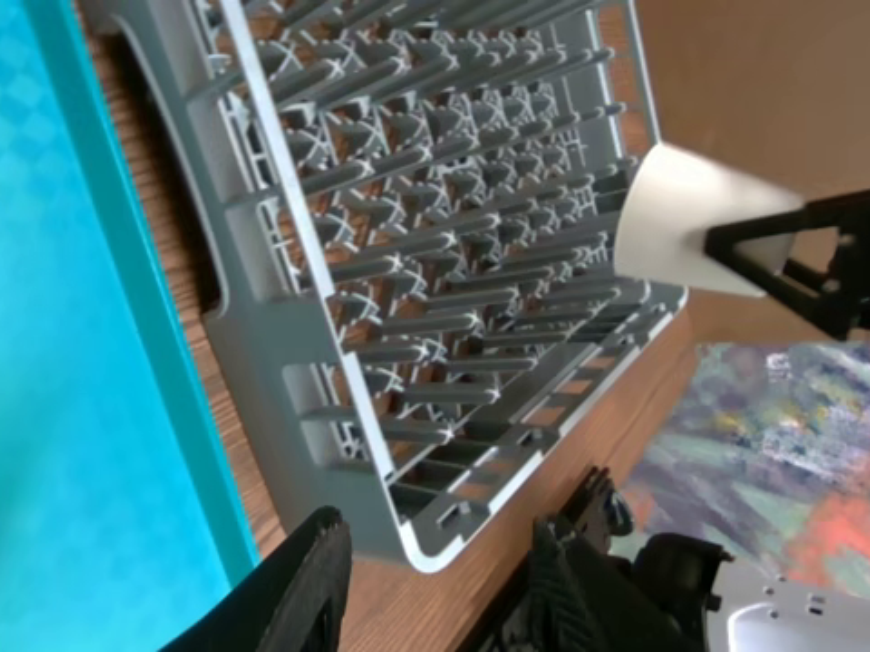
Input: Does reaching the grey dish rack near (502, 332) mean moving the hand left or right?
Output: right
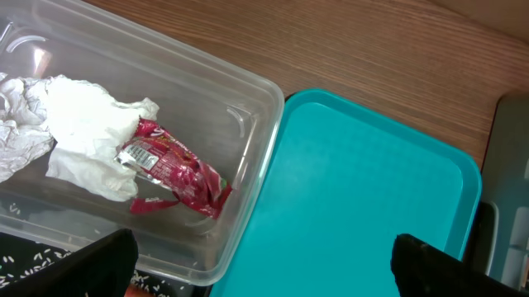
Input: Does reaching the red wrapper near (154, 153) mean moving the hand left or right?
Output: left
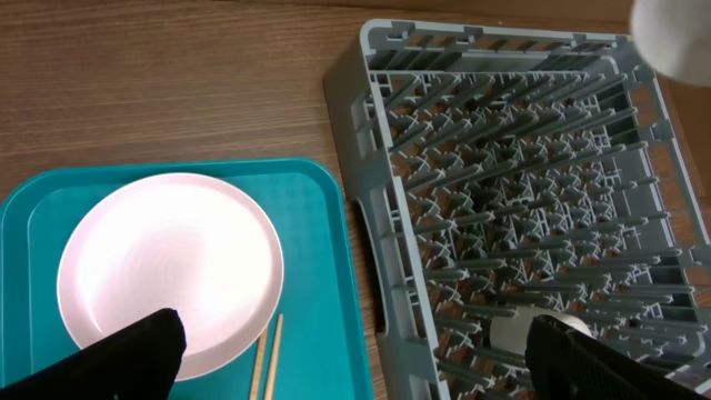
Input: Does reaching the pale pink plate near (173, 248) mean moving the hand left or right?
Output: left
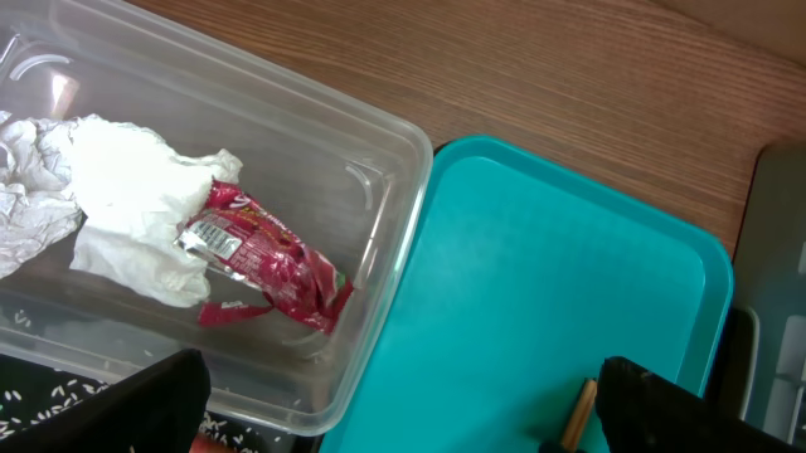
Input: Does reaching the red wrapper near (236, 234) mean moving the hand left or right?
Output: left
